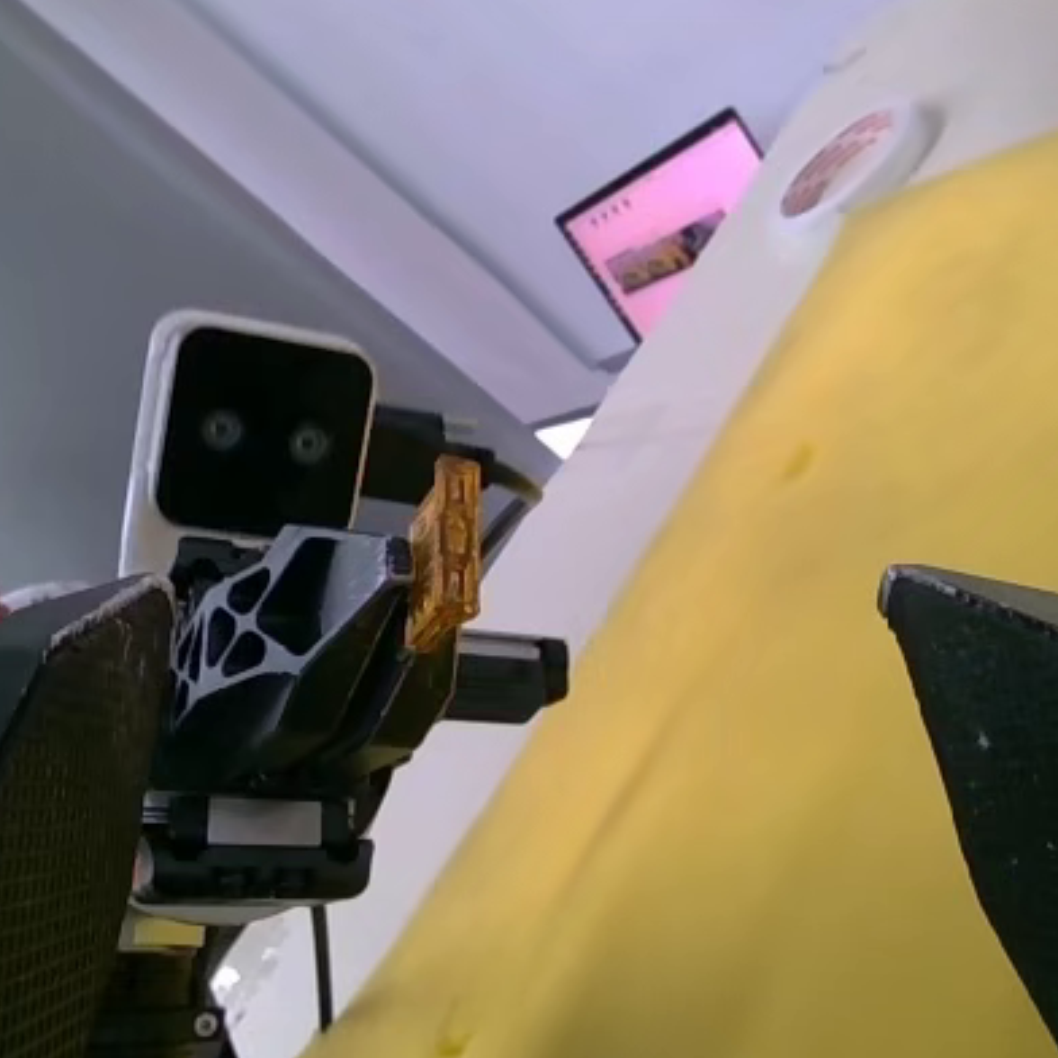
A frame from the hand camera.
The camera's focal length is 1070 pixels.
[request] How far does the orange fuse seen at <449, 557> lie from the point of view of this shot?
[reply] Approx. 12.1 cm
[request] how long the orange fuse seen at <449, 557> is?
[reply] Approx. 2.2 cm
